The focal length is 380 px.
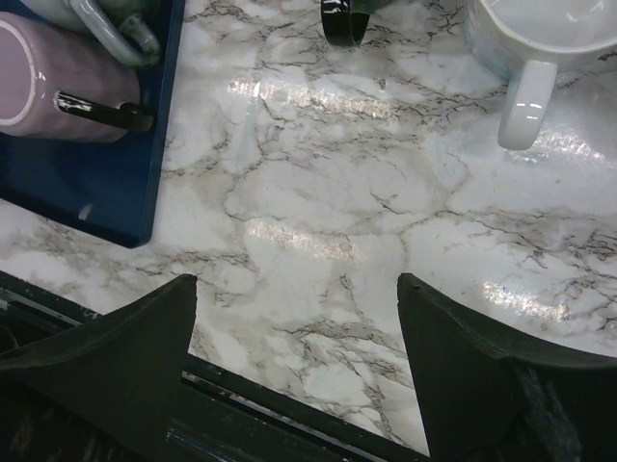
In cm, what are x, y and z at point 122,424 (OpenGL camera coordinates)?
(-4.6, -4.7, -9.1)

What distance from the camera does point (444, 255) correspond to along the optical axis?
0.28 meters

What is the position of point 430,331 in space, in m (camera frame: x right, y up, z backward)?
(0.034, -0.028, -0.108)

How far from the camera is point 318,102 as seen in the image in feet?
0.93

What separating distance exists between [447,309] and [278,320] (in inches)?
9.60

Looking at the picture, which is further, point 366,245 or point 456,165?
point 366,245

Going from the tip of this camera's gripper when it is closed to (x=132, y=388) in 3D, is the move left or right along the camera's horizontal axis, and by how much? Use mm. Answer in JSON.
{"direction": "left", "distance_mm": 40}

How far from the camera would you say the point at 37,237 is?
40.5 centimetres

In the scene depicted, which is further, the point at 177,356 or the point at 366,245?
the point at 366,245

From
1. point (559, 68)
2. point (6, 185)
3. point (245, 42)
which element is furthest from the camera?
point (6, 185)

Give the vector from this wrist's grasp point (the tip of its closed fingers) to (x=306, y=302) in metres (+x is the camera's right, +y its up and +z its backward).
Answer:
(0.002, -0.039, -0.169)

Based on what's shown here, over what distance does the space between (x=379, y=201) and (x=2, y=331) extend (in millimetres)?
451

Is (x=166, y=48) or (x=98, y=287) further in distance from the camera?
(x=98, y=287)

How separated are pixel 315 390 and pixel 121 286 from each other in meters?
0.22

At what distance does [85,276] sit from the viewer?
394 mm

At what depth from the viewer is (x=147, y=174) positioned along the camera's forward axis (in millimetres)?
342

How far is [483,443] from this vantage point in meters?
0.08

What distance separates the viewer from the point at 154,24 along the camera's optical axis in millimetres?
305

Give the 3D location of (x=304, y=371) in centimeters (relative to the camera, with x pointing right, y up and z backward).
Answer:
(-0.6, -12.1, -33.2)

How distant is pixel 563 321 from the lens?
0.849 ft

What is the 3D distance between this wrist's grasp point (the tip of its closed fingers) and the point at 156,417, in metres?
0.07

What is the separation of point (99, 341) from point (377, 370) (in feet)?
0.86

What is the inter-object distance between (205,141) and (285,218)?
95 mm

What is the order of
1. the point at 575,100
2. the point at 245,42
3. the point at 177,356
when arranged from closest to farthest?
the point at 177,356, the point at 575,100, the point at 245,42

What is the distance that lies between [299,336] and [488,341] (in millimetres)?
260

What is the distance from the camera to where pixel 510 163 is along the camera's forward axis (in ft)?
0.82

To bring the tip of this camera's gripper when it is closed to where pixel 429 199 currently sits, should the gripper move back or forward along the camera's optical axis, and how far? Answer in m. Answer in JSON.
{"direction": "forward", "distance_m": 0.123}
